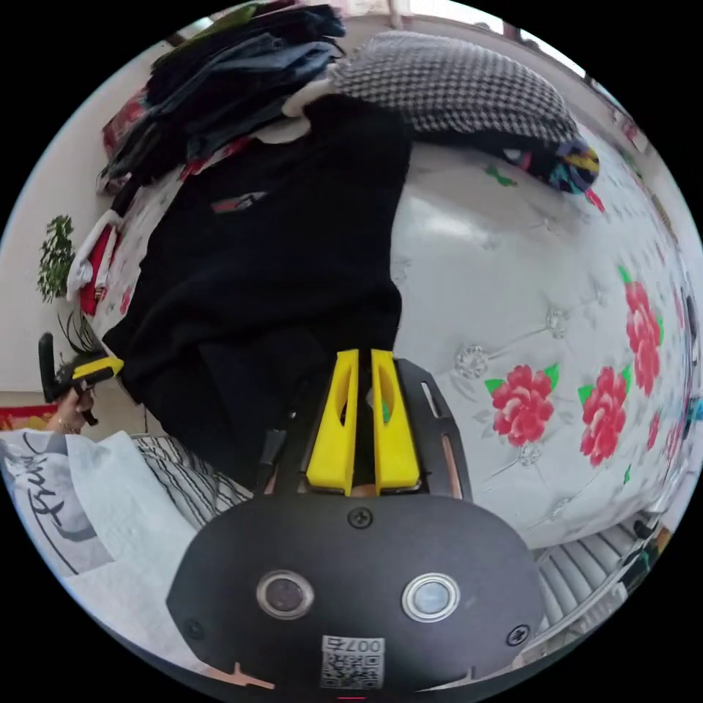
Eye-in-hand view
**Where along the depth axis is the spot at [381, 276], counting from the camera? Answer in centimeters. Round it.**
about 17 centimeters

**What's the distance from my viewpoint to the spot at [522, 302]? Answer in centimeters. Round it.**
about 16 centimeters

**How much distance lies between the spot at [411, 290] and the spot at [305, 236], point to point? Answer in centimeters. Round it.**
about 12 centimeters

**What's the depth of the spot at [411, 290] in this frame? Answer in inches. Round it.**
about 7 inches

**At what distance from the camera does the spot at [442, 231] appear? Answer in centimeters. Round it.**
about 17 centimeters

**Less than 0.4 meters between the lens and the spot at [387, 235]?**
yes

